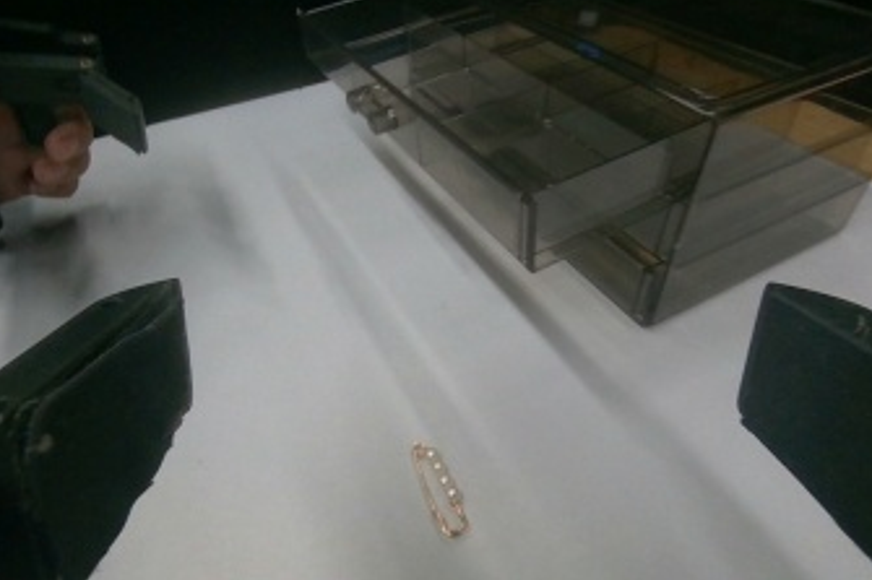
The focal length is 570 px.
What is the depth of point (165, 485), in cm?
21.8
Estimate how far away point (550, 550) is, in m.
0.191
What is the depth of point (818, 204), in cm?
26.1
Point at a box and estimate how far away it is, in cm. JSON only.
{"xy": [649, 107], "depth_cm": 20.9}
